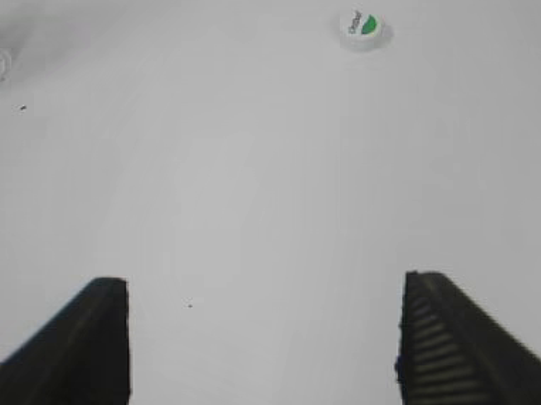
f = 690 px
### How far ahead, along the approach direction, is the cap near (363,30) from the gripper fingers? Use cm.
About 39.1 cm along the axis.

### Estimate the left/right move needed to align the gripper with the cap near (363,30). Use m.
Probably 0.074 m to the right.

